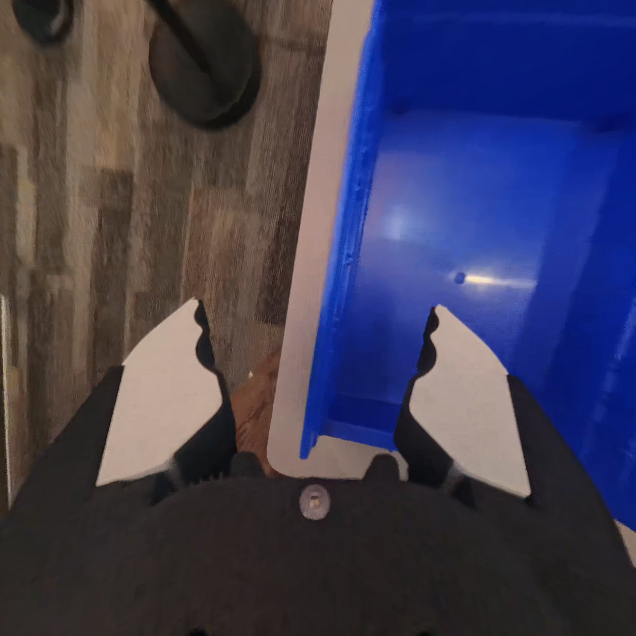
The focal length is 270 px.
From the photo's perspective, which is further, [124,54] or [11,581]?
[124,54]

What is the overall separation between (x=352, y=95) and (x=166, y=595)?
12.00 inches

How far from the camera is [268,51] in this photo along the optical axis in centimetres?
91.2

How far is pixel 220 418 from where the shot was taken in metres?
0.069

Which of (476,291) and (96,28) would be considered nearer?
(476,291)

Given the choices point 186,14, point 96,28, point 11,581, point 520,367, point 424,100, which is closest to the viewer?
point 11,581

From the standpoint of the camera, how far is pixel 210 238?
104.9 cm

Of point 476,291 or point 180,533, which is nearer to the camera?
point 180,533

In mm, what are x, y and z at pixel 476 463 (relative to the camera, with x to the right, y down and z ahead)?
(36, 33, 60)

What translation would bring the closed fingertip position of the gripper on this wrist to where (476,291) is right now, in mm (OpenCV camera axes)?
(141, -14, 92)

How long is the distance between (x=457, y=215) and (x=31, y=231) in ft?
5.516

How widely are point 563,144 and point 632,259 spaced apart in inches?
4.06

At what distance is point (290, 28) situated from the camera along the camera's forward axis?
2.918 feet

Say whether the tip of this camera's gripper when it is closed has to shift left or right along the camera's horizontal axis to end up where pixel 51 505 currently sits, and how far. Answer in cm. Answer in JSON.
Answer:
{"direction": "left", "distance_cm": 5.0}

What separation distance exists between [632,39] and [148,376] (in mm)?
288

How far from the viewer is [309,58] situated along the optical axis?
0.894 m

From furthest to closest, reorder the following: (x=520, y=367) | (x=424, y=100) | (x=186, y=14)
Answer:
1. (x=186, y=14)
2. (x=520, y=367)
3. (x=424, y=100)

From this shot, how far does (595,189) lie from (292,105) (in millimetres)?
1004

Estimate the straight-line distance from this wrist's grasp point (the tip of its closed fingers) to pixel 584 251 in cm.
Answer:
23.6

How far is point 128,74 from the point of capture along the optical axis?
99.7cm

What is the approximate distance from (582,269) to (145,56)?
146.1 cm

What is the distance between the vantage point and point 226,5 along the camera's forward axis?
33.22 inches

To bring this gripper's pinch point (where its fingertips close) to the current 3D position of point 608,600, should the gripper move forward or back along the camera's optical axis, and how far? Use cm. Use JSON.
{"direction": "back", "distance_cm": 10.1}

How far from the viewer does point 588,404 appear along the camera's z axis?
20.1 centimetres

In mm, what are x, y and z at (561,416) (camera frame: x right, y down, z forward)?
(201, 81, 220)

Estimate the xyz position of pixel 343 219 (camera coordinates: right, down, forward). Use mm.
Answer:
(14, -56, 152)

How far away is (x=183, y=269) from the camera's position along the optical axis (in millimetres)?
1087
